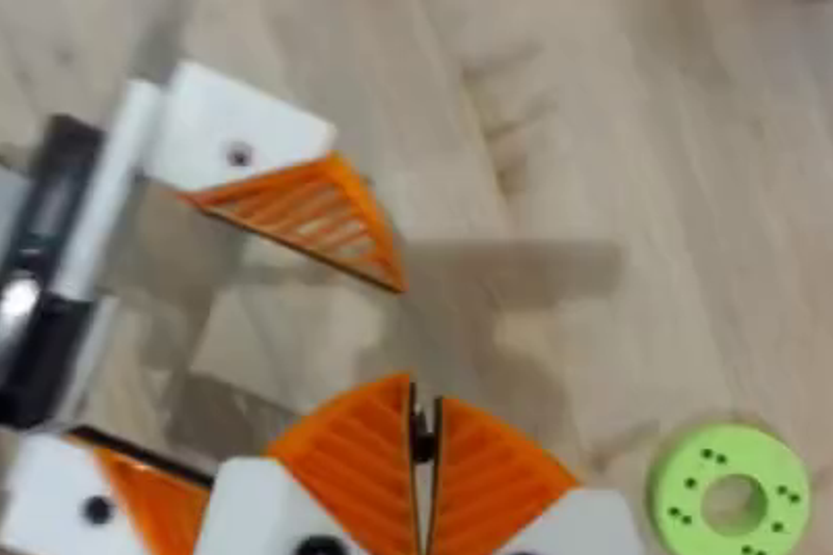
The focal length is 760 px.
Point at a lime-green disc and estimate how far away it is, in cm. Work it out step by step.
Position in the image: (728, 450)
Endpoints: (651, 500), (811, 500)
Size in the image = 811 - 651 = 160 px
Real size ≈ 9.1 cm
Distance from the camera = focal length * real size / size in the image = 760 * 9.1 / 160 = 43.2 cm
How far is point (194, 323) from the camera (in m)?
0.43
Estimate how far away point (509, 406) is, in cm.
44.0
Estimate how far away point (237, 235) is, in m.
0.42
